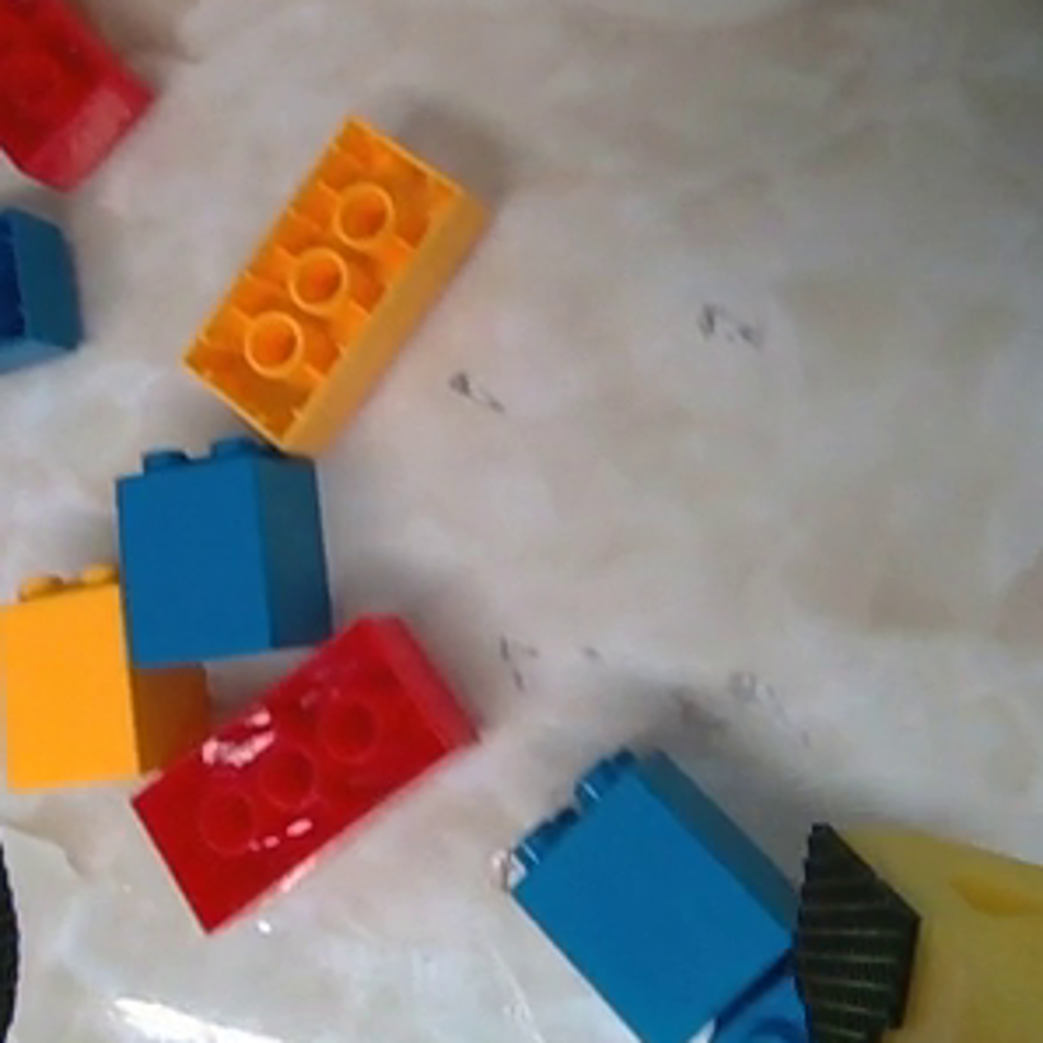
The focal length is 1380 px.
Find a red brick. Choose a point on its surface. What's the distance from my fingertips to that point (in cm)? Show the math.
Where the fingertips would meet: pixel (408, 895), depth ≈ 9.3 cm
Red brick: pixel (306, 764), depth ≈ 26.8 cm
Ahead = object depth − fingertip depth = 26.8 − 9.3 = 17.5 cm
Right of the fingertips ≈ -1.9 cm
Down from the fingertips ≈ 4.0 cm
Distance = √(ahead² + right² + down²) = √(17.5² + (-1.9)² + 4.0²) = 18.1 cm
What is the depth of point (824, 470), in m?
0.263
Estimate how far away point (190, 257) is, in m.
0.318
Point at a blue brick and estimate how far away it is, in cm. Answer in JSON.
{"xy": [652, 894], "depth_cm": 23.2}
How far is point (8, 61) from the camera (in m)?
0.318
